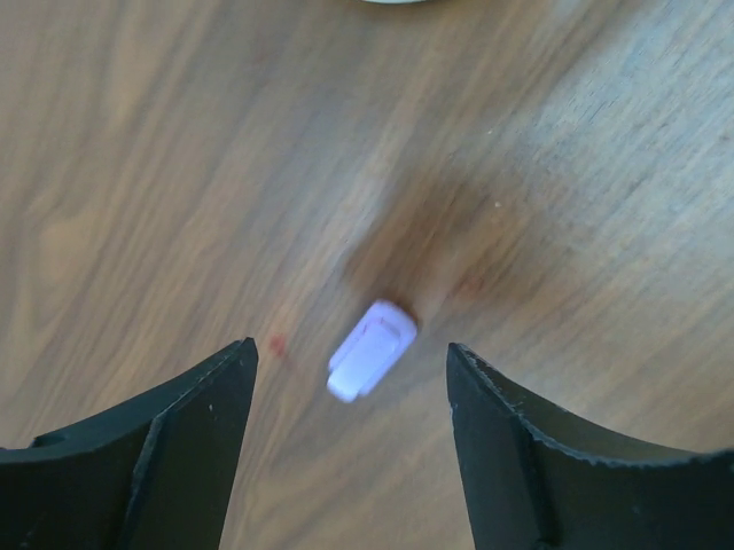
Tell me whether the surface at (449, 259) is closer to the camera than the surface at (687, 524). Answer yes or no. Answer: no
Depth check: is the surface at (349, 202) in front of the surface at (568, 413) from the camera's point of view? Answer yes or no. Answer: no
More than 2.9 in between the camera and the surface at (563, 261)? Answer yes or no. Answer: yes
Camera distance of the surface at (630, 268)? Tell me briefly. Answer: About 6.7 in from the camera.
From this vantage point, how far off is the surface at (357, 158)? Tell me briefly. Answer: About 7.4 in.
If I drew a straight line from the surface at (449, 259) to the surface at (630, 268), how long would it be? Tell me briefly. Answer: Looks like 2.7 in.
